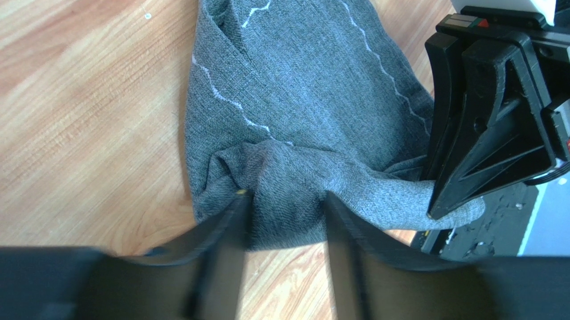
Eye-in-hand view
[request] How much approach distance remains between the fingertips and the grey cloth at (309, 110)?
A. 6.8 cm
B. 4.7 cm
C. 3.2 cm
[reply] A
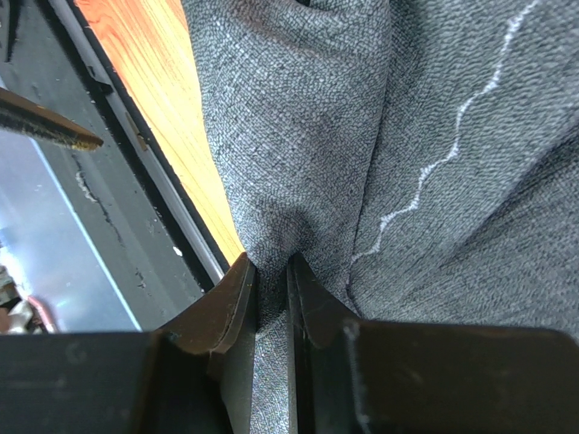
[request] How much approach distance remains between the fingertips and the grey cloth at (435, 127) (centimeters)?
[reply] 0.7 cm
